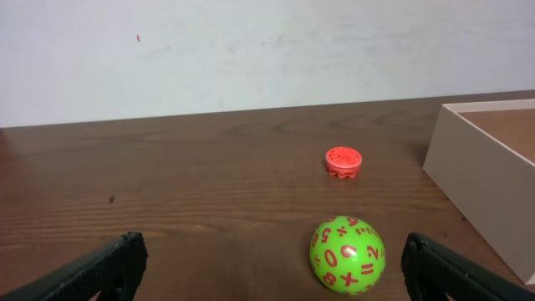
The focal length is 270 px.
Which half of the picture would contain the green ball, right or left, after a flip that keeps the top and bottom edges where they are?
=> left
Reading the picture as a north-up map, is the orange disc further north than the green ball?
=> yes
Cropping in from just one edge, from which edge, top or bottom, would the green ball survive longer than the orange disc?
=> top
